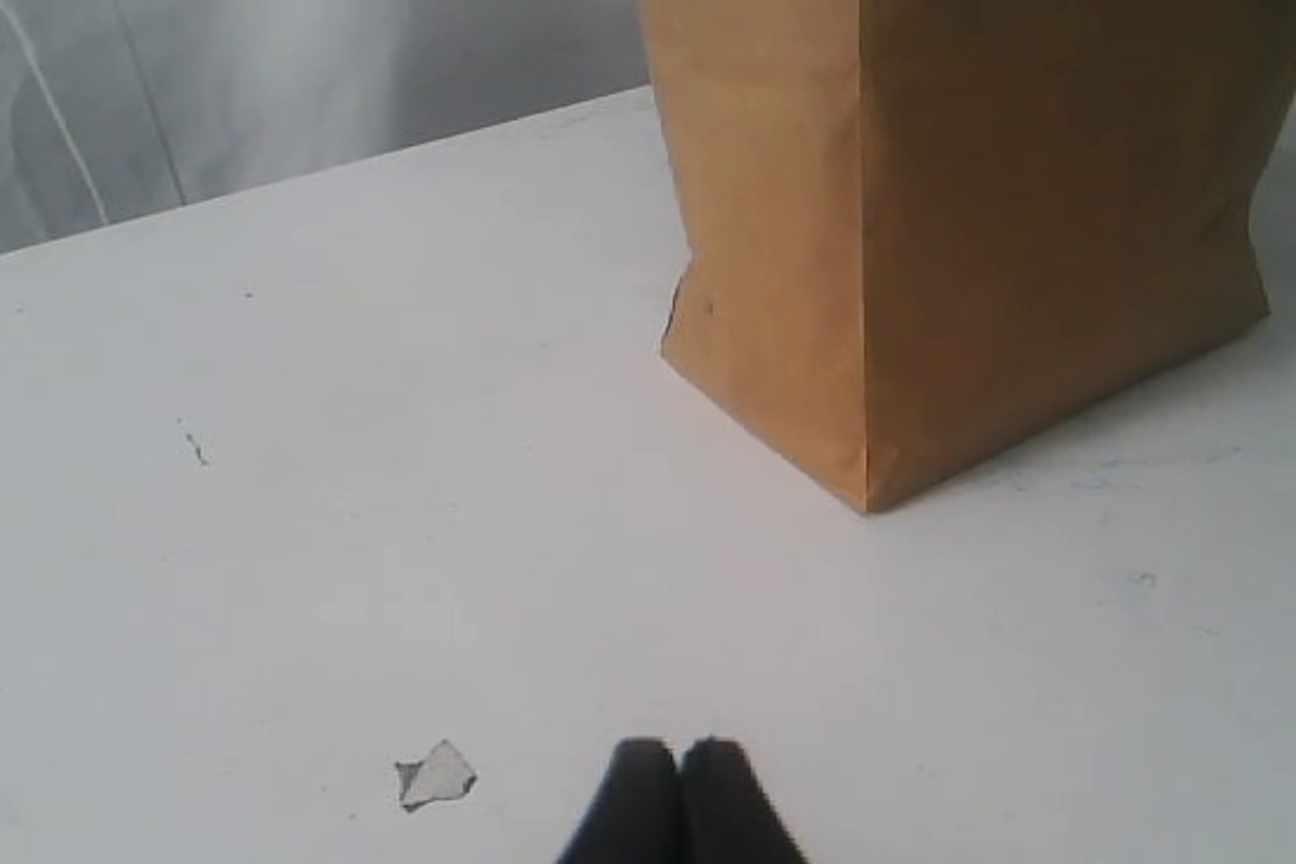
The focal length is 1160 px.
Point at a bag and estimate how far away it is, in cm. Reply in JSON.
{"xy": [964, 211], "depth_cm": 34.9}
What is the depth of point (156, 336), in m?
0.550
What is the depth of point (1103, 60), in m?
0.343
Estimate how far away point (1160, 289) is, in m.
0.418
